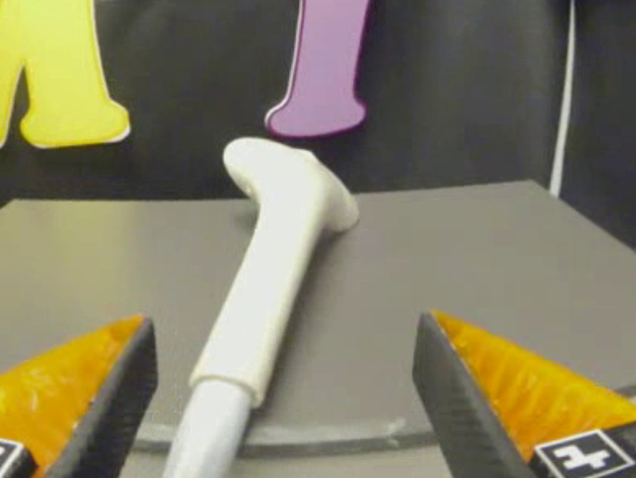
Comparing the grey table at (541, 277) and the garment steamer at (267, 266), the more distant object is the grey table.
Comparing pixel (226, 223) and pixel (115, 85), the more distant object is pixel (115, 85).
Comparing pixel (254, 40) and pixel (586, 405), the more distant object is pixel (254, 40).
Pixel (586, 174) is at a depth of 650 millimetres.
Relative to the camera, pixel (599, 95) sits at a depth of 587 millimetres.
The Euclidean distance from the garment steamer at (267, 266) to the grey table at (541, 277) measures 165 millimetres.
